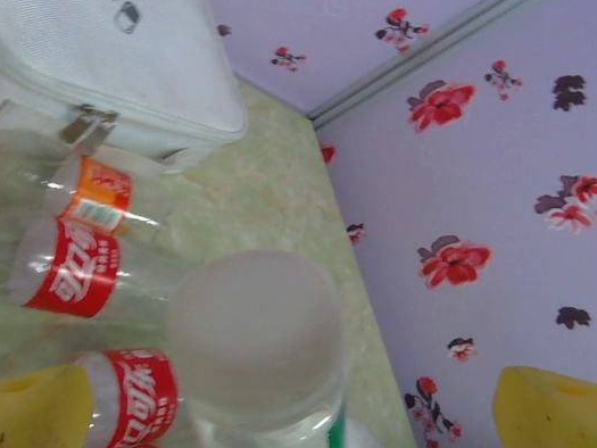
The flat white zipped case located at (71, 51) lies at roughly 11.9 inches from the camera.
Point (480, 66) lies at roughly 29.7 inches from the camera.
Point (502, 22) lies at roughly 29.3 inches from the camera.
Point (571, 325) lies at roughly 25.4 inches from the camera.
